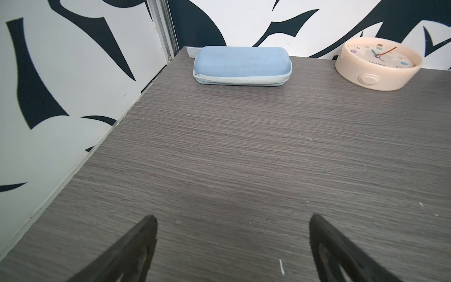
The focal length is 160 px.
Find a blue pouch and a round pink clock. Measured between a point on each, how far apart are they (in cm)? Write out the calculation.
Blue pouch: at (241, 64), depth ≈ 28.4 cm
Round pink clock: at (378, 63), depth ≈ 29.7 cm
Difference in the image plane ≈ 26.0 cm
Depth difference = 29.7 - 28.4 = 1.3 cm
Total distance = sqrt(difference in the image plane^2 + depth difference^2) = sqrt(26.0^2 + 1.3^2) = 26.0 cm
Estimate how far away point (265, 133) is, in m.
0.232
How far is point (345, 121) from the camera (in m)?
0.245
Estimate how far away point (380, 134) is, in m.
0.229
